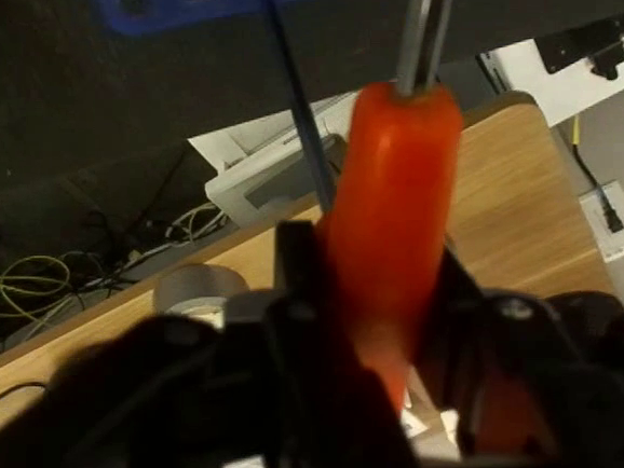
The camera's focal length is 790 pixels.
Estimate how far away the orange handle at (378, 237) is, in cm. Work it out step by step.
Real span ≈ 2.2 cm
Opposite edges: (322, 224), (443, 254)
Span in pixels = √((443 - 322)² + (254 - 224)²) = 125 px
Distance = focal length × real span / span in pixels = 790 × 2.2 / 125 = 13.9 cm
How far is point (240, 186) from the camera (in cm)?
132.2
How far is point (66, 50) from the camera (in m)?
0.369
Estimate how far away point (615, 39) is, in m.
1.020
